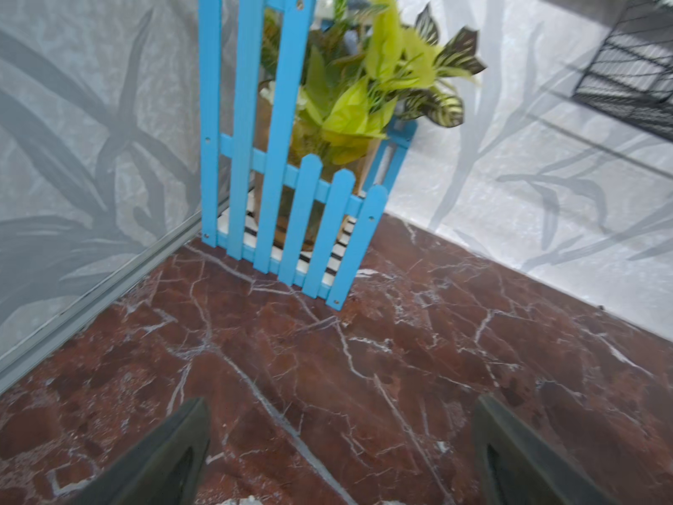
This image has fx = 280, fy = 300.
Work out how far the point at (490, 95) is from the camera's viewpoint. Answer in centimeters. 45 centimeters
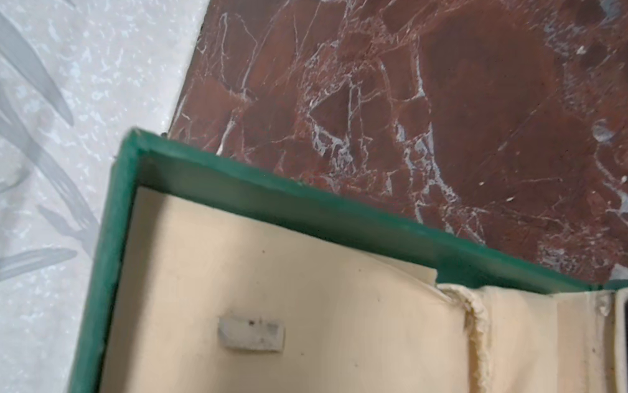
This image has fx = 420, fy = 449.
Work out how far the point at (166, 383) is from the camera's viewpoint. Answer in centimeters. 9 centimeters
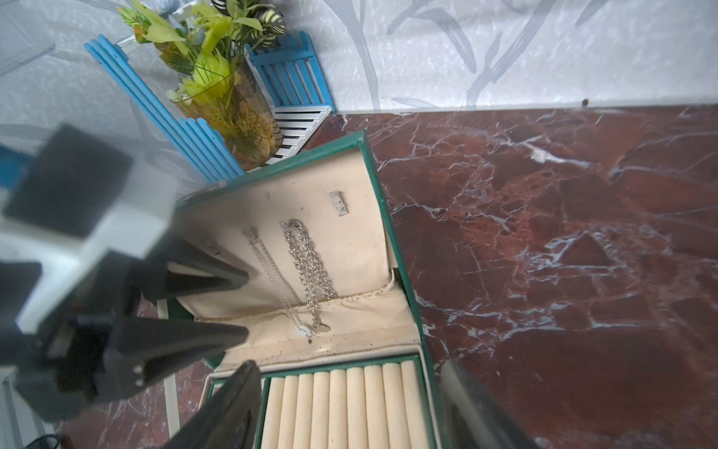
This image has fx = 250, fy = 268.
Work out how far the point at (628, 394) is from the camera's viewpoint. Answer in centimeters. 21 centimeters
